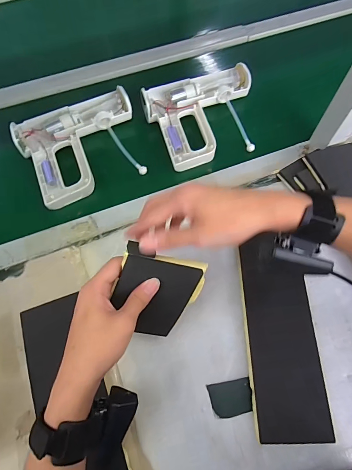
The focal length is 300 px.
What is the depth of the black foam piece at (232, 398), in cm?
39.7
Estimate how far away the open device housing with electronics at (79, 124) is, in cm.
54.0
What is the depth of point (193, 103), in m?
0.55
